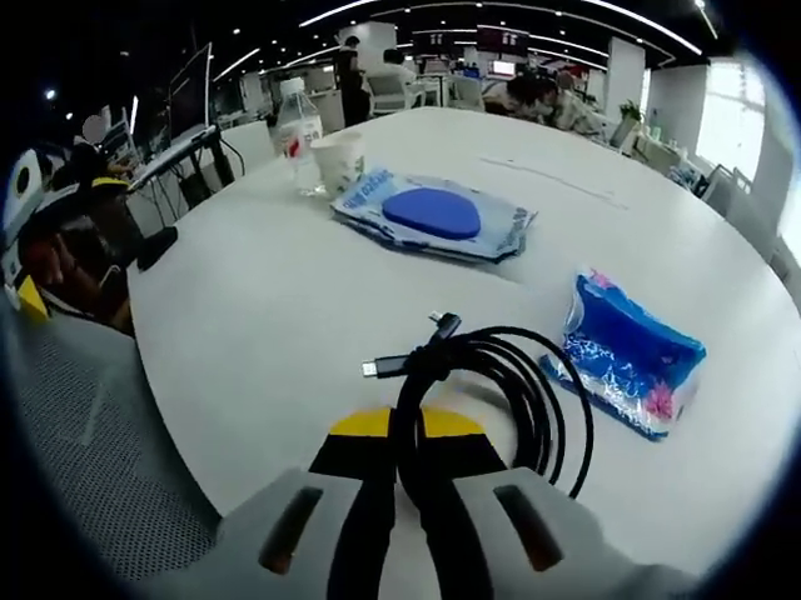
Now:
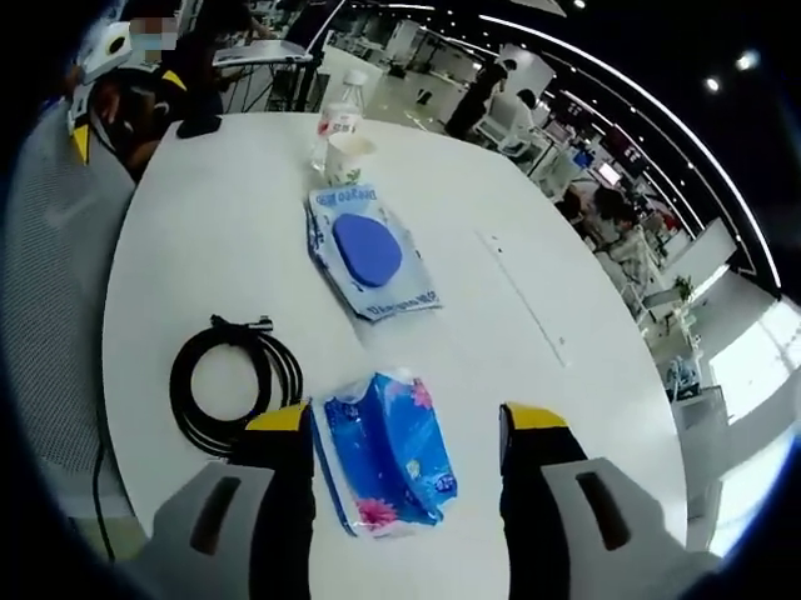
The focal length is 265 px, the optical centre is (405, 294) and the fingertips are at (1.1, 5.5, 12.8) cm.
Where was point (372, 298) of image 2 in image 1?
[488, 240]
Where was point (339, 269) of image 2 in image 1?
[434, 240]
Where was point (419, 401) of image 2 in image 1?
[607, 283]
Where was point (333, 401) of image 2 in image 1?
[564, 338]
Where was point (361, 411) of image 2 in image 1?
[586, 329]
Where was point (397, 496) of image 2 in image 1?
[660, 369]
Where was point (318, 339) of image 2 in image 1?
[486, 306]
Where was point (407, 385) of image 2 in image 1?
[591, 277]
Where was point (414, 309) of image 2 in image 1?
[527, 225]
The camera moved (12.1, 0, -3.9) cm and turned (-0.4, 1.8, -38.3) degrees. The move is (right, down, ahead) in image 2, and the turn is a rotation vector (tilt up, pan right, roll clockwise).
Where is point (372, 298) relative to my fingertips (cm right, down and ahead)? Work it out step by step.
Match in image 1: (488, 240)
Lens distortion: small
Without the rotation = (488, 240) rotated by (0.4, -1.8, 38.3) degrees = (496, 299)
Parallax in x = 496 − 372 = 124 px
Pixels from centre = 496 − 405 = 91 px
Depth = (focal length × move right − pixels from centre × move ahead) ÷ parallax = (265 × 12.1 − 91 × (-3.9)) ÷ 124 = (3206.5 − (-354.9)) ÷ 124 = 3561.4 ÷ 124 = 28.7 cm
Right of the camera = (x − centre x) × depth ÷ focal length = (372 − 405) × 28.7 ÷ 265 = -3.6 cm
Down from the camera = (y − centre y) × depth ÷ focal length = (298 − 294) × 28.7 ÷ 265 = 0.4 cm
From the fingertips = (right, down, depth) − fingertips = (-3.6, 0.4, 28.7) − (1.1, 5.5, 12.8) = (-4.7, -5.1, 15.9) cm
Between the fingers? no
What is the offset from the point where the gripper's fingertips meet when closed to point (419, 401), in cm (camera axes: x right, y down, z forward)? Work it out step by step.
Match in image 1: (607, 283)
Lens distortion: too large to triangulate
Depth ≈ 21.8 cm
Right of the camera ≈ 1.2 cm
Down from the camera ≈ 9.4 cm
From the fingertips = (right, down, depth) − fingertips = (1.2, 9.4, 21.8) − (1.1, 5.5, 12.8) = (0.1, 3.9, 9.0) cm
Between the fingers? no
